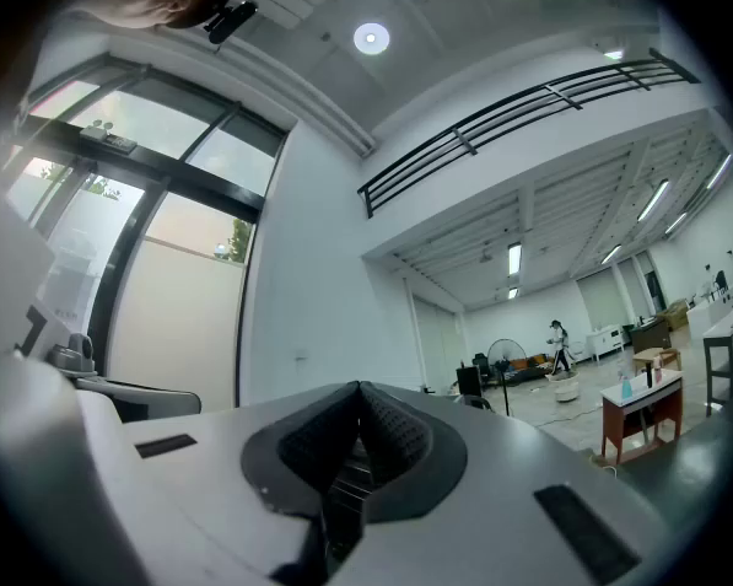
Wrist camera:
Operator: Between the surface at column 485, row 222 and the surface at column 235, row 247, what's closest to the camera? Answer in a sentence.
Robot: Weighing the surface at column 485, row 222 against the surface at column 235, row 247 for camera distance, the nearer is the surface at column 235, row 247.
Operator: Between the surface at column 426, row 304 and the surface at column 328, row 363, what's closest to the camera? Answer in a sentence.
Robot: Weighing the surface at column 426, row 304 against the surface at column 328, row 363 for camera distance, the nearer is the surface at column 328, row 363.
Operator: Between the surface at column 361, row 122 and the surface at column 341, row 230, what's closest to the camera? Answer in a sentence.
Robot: Weighing the surface at column 361, row 122 against the surface at column 341, row 230 for camera distance, the nearer is the surface at column 341, row 230.
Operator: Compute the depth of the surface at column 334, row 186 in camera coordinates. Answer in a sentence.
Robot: Measured from the camera, the surface at column 334, row 186 is 2.39 m away.
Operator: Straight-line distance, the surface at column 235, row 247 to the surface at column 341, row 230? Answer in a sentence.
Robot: The actual distance between the surface at column 235, row 247 and the surface at column 341, row 230 is close to 1.22 m.
